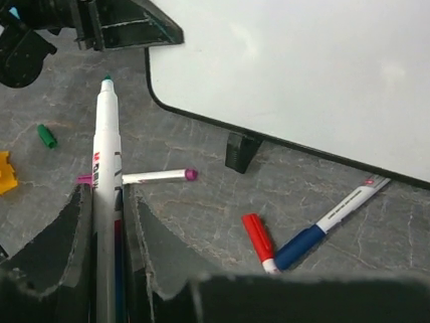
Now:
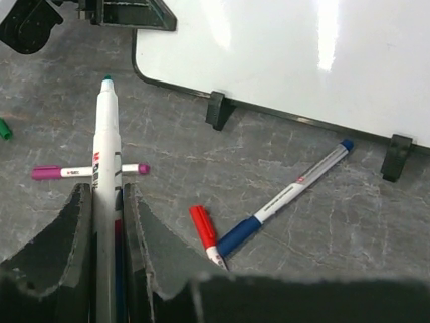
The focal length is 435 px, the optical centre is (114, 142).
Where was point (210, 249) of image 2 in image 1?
[267, 261]
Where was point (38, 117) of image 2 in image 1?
[82, 123]
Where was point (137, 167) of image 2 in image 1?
[184, 173]
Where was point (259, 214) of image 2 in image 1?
[322, 223]
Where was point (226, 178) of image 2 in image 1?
[282, 182]
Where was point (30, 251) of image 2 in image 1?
on the gripper
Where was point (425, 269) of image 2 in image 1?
out of view
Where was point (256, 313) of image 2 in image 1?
on the gripper
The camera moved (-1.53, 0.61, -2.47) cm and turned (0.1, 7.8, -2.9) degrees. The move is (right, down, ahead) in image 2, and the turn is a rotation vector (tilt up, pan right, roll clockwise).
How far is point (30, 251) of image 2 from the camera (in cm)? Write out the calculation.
In image 1: it moves with the camera, so can't triangulate
Estimated depth ≈ 8.8 cm
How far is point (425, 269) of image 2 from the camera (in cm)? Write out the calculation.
In image 1: out of view, so can't triangulate
Estimated depth ≈ 29.7 cm
